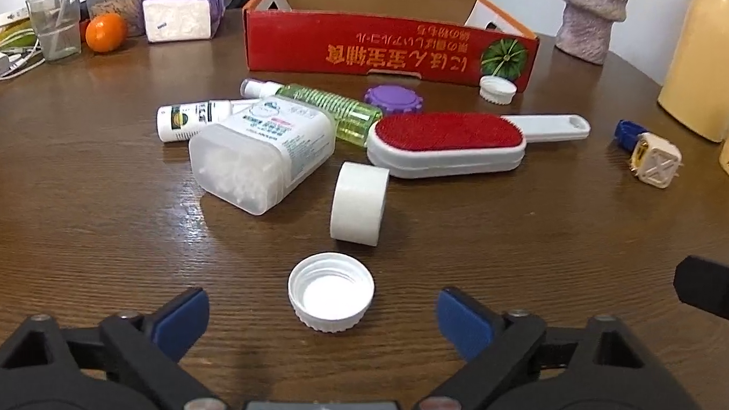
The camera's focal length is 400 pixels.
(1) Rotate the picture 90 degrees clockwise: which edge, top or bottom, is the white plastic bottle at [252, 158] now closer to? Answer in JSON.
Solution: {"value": "top"}
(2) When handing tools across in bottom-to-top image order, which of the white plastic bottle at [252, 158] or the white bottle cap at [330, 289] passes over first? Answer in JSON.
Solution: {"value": "the white bottle cap"}
